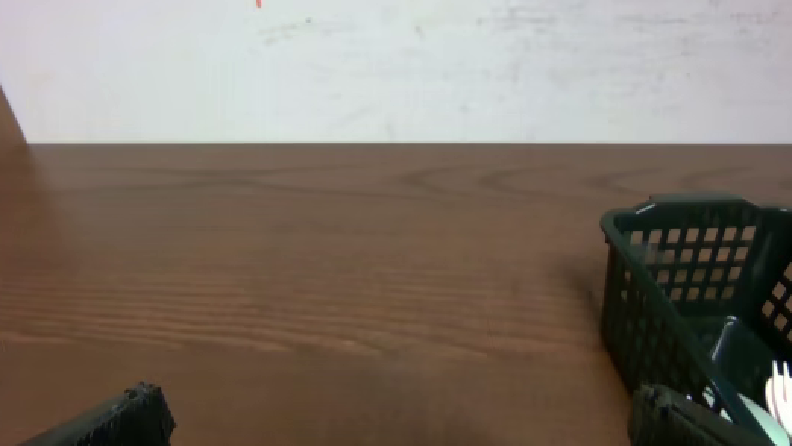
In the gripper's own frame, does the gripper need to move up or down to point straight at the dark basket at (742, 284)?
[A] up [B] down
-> [B] down
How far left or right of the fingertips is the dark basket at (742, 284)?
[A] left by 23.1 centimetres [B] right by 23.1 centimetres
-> [B] right by 23.1 centimetres
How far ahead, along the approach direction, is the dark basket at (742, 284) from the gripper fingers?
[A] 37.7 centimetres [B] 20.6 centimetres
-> [B] 20.6 centimetres
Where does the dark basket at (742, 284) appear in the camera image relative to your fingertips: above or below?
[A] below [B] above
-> [B] above
